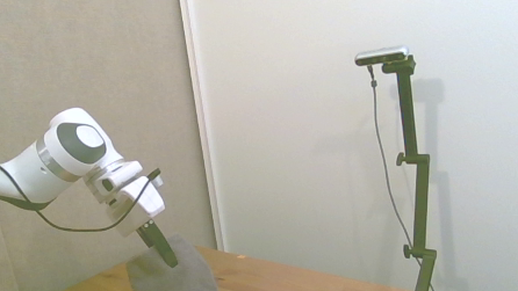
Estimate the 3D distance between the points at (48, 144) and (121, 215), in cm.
21.2
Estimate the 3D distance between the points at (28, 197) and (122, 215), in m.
0.180
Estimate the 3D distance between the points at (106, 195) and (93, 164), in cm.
7.7
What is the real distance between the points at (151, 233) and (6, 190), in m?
0.260
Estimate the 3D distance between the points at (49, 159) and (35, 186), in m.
0.057
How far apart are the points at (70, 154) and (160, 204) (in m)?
0.173
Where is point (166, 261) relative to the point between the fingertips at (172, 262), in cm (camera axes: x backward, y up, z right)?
1.2, 0.4, -0.9
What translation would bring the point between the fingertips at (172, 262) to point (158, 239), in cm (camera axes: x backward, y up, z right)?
1.8, 4.7, -2.4
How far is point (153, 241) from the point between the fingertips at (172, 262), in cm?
5.8
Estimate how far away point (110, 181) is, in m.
0.805
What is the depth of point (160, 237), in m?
0.882
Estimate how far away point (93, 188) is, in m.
0.856
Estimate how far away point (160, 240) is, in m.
0.881
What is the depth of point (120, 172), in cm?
81.0
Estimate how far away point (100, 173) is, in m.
0.842
